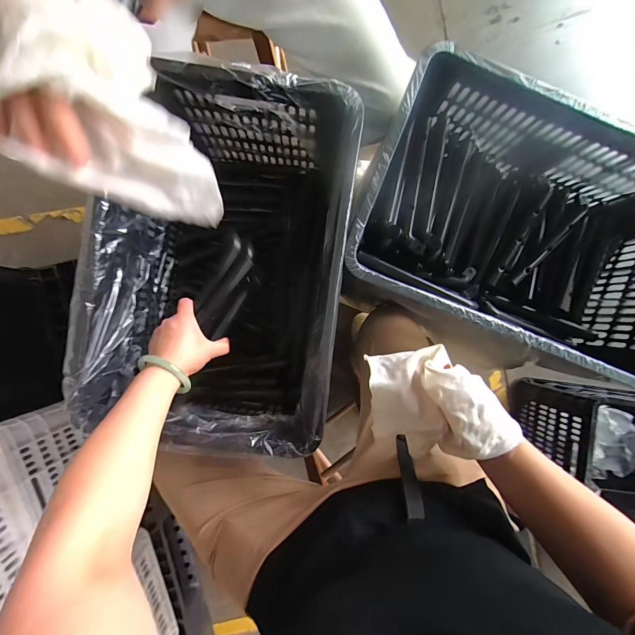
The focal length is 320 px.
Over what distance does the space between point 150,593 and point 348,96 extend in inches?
49.07

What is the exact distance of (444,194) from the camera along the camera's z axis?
0.591 m

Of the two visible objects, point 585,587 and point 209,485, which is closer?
point 585,587

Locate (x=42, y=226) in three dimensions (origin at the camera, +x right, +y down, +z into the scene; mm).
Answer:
(-890, -296, 1039)

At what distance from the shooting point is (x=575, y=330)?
63.7cm

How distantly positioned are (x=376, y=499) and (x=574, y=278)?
580 mm

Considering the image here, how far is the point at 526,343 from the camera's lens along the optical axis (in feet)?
1.557

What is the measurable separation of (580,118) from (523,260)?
0.235 meters

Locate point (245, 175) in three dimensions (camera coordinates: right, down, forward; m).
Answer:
(-0.155, -0.304, 0.690)

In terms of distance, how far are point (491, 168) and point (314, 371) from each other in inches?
21.56

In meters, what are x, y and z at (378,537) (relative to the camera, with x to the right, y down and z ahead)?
(0.066, 0.239, 0.349)

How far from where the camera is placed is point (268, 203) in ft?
2.274

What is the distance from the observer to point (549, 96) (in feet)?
1.586

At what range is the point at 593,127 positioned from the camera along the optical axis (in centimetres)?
49.9

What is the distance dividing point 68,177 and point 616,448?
141.5 cm

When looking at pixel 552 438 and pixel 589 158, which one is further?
pixel 552 438

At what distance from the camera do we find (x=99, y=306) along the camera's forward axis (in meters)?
0.470

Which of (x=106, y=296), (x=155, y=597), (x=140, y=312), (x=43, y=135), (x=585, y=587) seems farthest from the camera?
(x=155, y=597)

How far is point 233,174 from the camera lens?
0.688 metres

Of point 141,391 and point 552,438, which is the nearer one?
point 141,391

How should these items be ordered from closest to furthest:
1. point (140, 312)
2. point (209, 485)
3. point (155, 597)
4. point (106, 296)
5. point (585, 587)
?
1. point (585, 587)
2. point (106, 296)
3. point (209, 485)
4. point (140, 312)
5. point (155, 597)

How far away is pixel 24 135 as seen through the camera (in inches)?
9.55

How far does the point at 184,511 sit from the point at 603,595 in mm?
547
